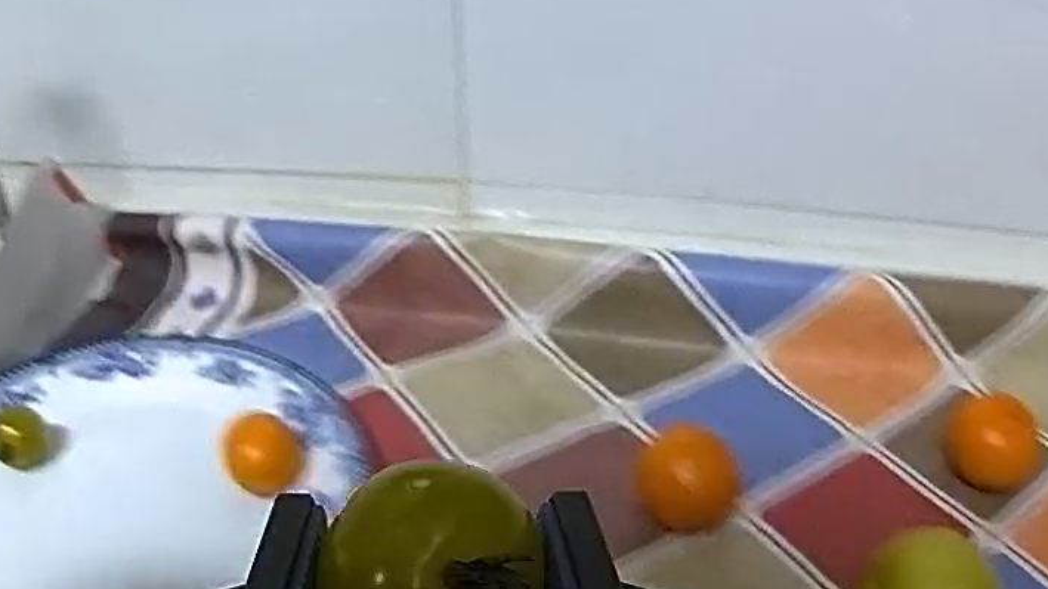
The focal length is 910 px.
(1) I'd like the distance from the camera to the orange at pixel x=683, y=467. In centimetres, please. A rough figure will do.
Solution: About 32 cm
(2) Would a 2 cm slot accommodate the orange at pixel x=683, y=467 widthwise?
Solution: No
